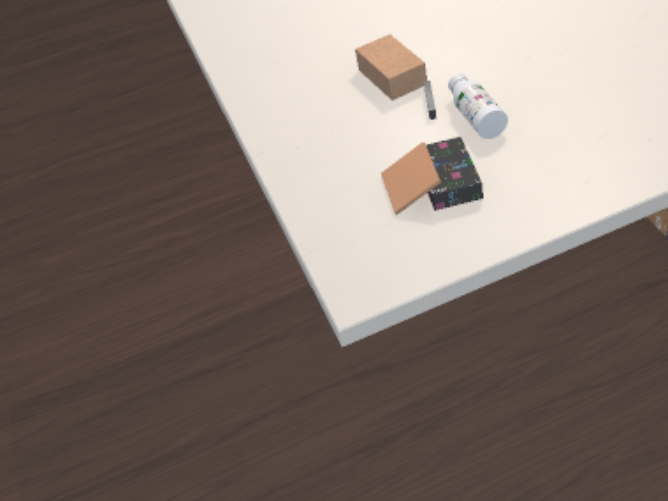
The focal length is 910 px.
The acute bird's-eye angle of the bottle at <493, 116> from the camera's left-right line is 70 deg.
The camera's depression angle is 45 deg.
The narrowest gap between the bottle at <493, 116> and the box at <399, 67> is 0.050 meters.
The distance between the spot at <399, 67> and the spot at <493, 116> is 0.180 meters.
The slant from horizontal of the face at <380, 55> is 1 deg.
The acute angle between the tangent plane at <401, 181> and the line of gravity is 59 deg.
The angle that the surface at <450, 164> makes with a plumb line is 90 deg.
